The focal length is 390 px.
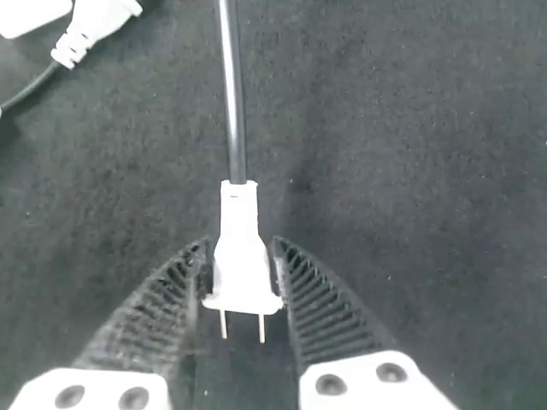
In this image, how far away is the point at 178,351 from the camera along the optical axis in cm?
8.3

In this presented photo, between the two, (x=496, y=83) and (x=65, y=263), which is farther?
(x=496, y=83)

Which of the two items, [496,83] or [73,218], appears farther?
[496,83]

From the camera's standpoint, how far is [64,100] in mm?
159

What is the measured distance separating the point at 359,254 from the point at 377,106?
0.064m

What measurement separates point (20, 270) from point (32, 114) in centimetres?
6.2

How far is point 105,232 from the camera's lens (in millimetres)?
152

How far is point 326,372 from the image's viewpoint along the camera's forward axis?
0.075 meters

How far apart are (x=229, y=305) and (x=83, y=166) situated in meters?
0.087

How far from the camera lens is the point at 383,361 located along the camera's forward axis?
7.7cm

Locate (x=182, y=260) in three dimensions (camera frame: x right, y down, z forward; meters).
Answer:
(-0.025, 0.017, 0.111)

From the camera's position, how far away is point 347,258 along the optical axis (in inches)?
6.19

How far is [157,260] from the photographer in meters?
0.151

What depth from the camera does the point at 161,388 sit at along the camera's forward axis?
0.236 ft

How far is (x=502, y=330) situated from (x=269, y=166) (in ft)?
0.379

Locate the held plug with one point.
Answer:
(242,278)

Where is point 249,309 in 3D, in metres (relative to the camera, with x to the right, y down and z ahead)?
(-0.006, 0.032, 0.114)
